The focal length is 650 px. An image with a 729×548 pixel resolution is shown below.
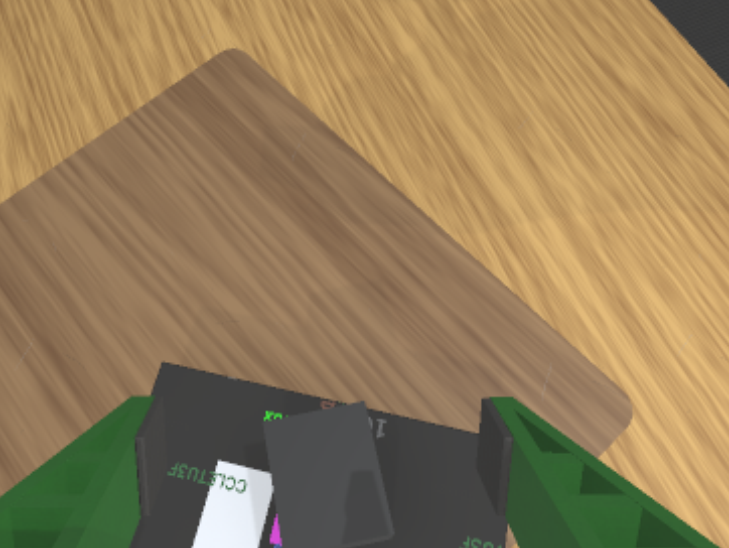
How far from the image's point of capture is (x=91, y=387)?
13.84 inches

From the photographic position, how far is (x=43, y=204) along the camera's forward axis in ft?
1.315

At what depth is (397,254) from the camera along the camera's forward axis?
383 millimetres

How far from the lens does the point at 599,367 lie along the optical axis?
356 millimetres

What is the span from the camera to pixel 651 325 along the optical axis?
0.366 metres

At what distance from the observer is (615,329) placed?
36.5 centimetres

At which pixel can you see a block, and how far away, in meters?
(327,480), 0.231 meters

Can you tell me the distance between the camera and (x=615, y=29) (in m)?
0.453

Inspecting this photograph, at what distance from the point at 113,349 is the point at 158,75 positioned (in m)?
0.201

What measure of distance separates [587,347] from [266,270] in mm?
184

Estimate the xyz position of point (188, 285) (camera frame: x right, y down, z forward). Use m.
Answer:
(-0.105, 0.007, 0.377)

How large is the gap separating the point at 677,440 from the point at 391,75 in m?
0.278

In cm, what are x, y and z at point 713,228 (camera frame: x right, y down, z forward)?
(20.1, -2.6, 39.0)

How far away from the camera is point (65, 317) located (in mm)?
369
